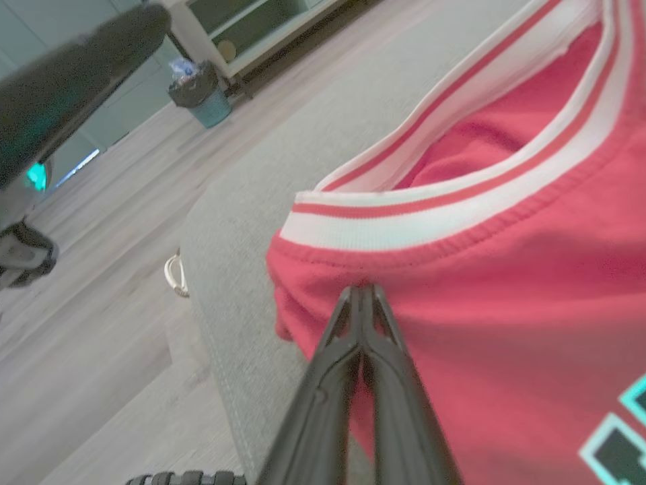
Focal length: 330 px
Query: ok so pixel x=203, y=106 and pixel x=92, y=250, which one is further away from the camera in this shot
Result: pixel x=203, y=106
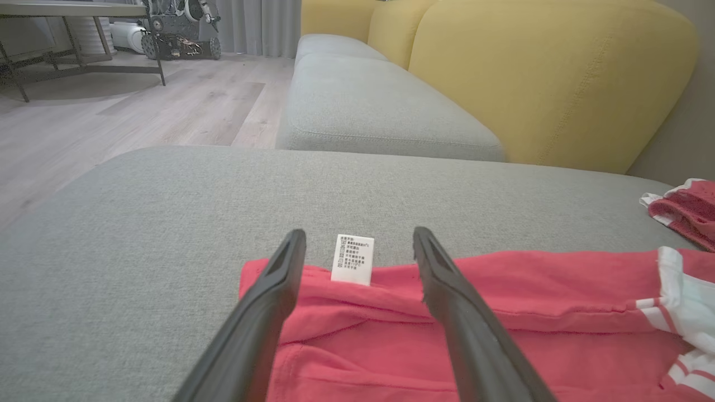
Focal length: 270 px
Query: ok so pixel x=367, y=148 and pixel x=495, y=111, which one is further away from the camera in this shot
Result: pixel x=495, y=111
